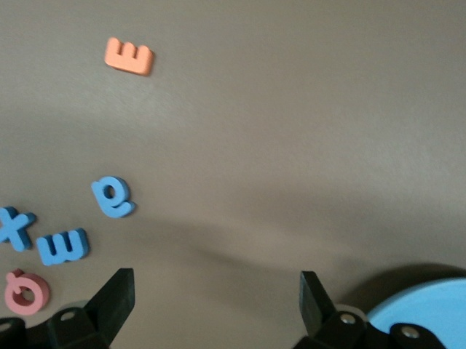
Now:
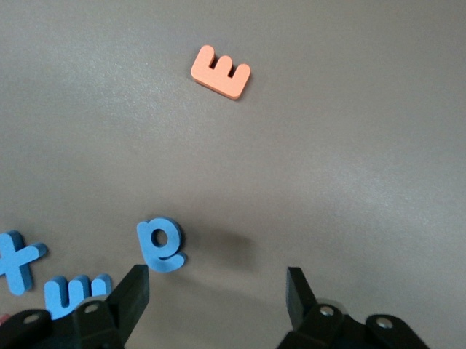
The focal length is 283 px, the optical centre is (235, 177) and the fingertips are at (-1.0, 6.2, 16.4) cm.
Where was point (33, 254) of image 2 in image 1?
[25, 220]
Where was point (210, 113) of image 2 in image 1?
[129, 90]
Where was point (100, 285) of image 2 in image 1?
[75, 235]
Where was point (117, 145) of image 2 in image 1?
[66, 128]
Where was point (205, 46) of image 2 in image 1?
[111, 39]
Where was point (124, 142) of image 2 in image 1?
[71, 126]
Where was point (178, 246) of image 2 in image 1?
[124, 195]
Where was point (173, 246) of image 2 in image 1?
[121, 196]
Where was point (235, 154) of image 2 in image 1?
[156, 119]
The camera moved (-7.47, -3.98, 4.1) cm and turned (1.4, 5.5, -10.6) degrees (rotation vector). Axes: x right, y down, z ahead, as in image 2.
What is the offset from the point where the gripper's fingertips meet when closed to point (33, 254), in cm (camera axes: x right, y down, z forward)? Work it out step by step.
Same point in image 1: (25, 220)
Lens distortion: small
With the camera's turn undone = (25, 220) rotated by (-1.4, -5.5, 10.6) degrees = (-27, 185)
Shift in y = 185 - 254 = -69 px
Pixels from centre = 185 - 177 = 8 px
Depth = (focal length * move down - pixels from centre * move ahead) / shift = (283 * (-3.98) - 8 * 4.1) / (-69) = (-1126.34 - 32.8) / (-69) = -1159.14 / (-69) = 16.8 cm
Right of the camera ~ -12.1 cm
Down from the camera ~ 4.7 cm
Offset = (right, down, depth) - fingertips = (-12.1, 4.7, 16.8) - (-1.0, 6.2, 16.4) = (-11.1, -1.5, 0.4) cm
Between the fingers? no
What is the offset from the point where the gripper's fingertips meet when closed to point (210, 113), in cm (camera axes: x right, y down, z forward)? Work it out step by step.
Same point in image 1: (129, 90)
Lens distortion: small
With the camera's turn undone = (129, 90) rotated by (-1.4, -5.5, 10.6) degrees = (116, 73)
Shift in x = 116 - 210 = -94 px
Pixels from centre = 116 - 235 = -119 px
Depth = (focal length * move right - pixels from centre * move ahead) / shift = (283 * (-7.47) - (-119) * 4.1) / (-94) = (-2114.01 - (-487.9)) / (-94) = -1626.11 / (-94) = 17.3 cm
Right of the camera = (x - centre x) * depth / focal length = (210 - 235) * 17.3 / 283 = -1.5 cm
Down from the camera = (y - centre y) * depth / focal length = (113 - 177) * 17.3 / 283 = -3.9 cm
Offset = (right, down, depth) - fingertips = (-1.5, -3.9, 17.3) - (-1.0, 6.2, 16.4) = (-0.5, -10.1, 0.9) cm
Between the fingers? no
